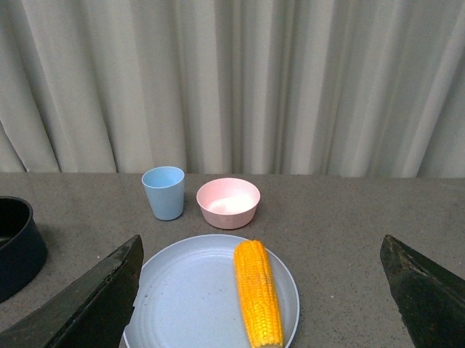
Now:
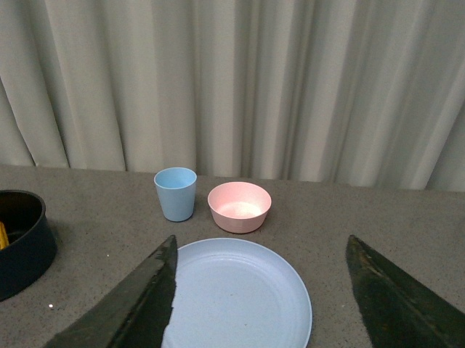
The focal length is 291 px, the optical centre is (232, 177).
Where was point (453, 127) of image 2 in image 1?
[441, 113]
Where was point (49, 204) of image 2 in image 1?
[40, 209]
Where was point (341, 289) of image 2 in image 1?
[330, 280]
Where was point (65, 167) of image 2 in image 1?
[55, 171]
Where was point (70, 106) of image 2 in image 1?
[57, 110]
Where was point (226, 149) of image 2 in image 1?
[215, 146]
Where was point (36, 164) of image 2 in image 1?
[27, 170]
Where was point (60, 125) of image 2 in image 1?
[49, 129]
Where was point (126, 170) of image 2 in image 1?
[116, 172]
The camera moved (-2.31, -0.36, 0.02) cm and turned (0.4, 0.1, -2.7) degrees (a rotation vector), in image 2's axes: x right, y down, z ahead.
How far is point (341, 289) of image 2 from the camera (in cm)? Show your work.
In image 1: (330, 280)
Lens distortion: small
Corrected for the turn = (330, 280) rotated by (-0.4, -0.1, 2.7) degrees = (325, 287)
Shift in x = 325 - 341 = -16 px
Pixels from centre = 325 - 232 = 93 px
Depth = (focal length * move right - pixels from centre * move ahead) / shift = (291 * (-2.31) - 93 * 0.02) / (-16) = (-672.21 - 1.86) / (-16) = -674.07 / (-16) = 42.1 cm
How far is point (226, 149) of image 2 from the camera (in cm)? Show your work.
In image 1: (215, 146)
Lens distortion: small
Corrected for the turn = (215, 146) rotated by (-0.4, -0.1, 2.7) degrees = (216, 147)
Shift in x = 216 - 226 = -10 px
Pixels from centre = 216 - 232 = -16 px
Depth = (focal length * move right - pixels from centre * move ahead) / shift = (291 * (-2.31) - (-16) * 0.02) / (-10) = (-672.21 - (-0.32)) / (-10) = -671.89 / (-10) = 67.2 cm
